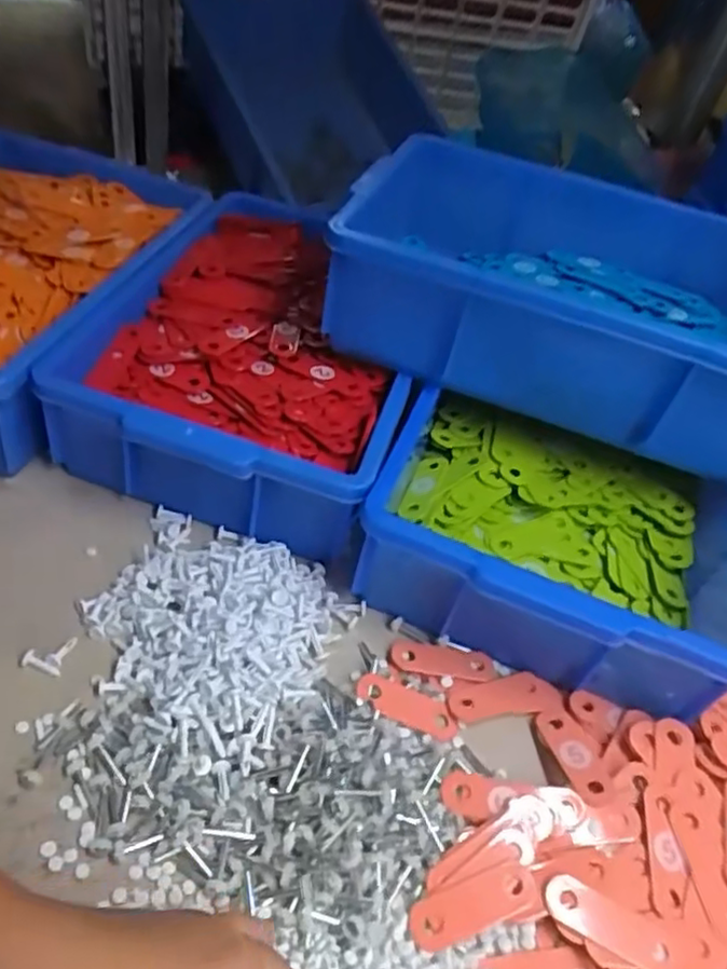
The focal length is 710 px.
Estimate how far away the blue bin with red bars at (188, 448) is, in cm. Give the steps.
Endpoints: (42, 358), (375, 479)
Physical size: about 29.8 cm
Size in pixels = sqrt((375 - 42)^2 + (479 - 358)^2) = 354 px
Depth = focal length * physical size / size in pixels = 710 * 29.8 / 354 = 59.8 cm
